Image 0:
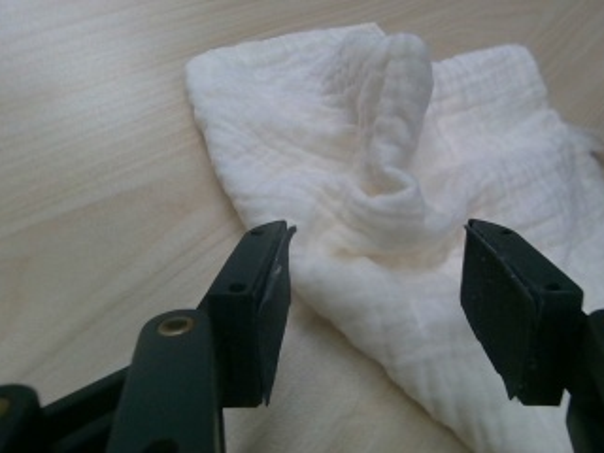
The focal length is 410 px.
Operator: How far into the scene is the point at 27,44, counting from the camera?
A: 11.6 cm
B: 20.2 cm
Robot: B
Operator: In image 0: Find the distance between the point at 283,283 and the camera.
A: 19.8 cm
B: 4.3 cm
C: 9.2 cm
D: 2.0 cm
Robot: C
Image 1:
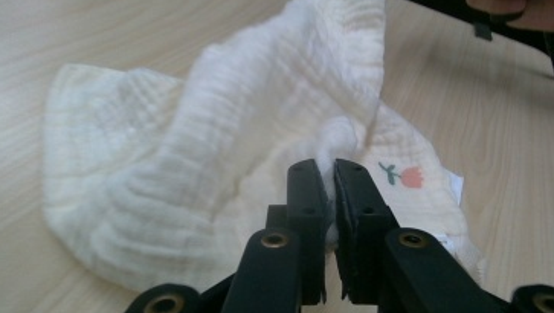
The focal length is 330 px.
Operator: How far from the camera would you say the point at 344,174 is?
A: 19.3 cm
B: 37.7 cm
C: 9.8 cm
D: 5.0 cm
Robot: C
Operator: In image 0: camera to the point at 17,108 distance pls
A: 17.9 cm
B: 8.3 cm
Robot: A
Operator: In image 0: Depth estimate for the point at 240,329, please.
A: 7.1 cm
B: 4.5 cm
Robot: A
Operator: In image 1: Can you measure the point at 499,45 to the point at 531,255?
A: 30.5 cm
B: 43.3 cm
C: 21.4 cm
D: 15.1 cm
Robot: A
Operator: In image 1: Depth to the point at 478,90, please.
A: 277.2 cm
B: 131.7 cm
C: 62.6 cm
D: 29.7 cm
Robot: D
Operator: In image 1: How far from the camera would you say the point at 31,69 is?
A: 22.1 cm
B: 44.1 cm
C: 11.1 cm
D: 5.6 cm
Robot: A
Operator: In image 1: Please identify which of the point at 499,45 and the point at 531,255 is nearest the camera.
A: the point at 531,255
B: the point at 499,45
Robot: A
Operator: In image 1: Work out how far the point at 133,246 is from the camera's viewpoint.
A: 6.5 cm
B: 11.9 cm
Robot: B
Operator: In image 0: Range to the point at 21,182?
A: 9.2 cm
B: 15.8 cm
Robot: B
